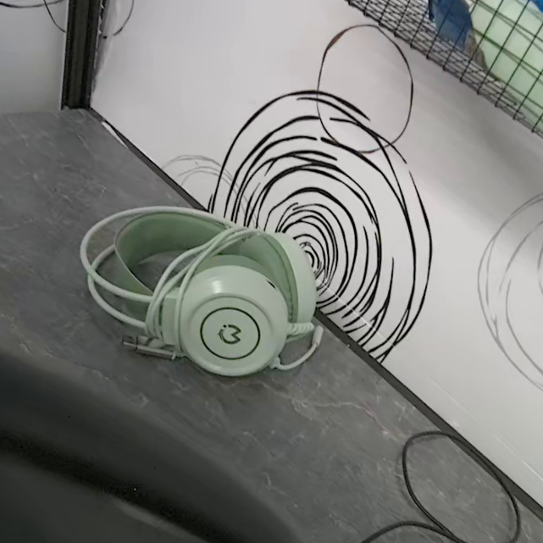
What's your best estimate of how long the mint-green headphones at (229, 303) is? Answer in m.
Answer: 0.246
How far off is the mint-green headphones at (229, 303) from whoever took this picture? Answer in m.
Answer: 0.472
